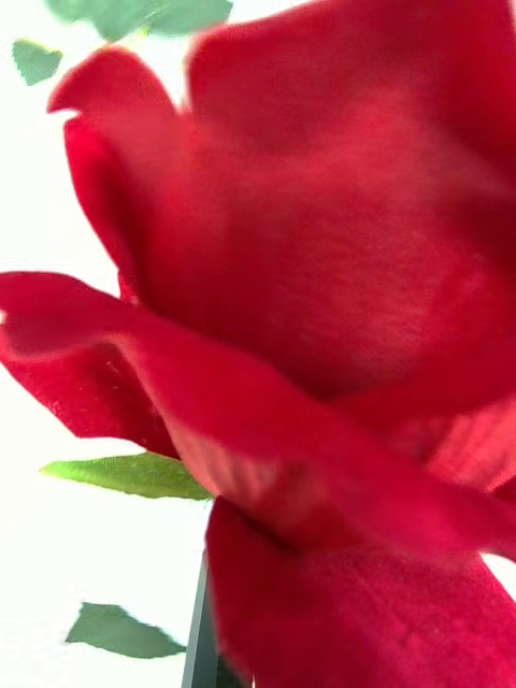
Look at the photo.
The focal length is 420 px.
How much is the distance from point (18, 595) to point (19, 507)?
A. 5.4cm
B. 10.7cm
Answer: A
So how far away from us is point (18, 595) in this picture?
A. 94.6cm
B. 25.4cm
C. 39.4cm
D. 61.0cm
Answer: B
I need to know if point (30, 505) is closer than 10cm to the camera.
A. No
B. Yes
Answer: A
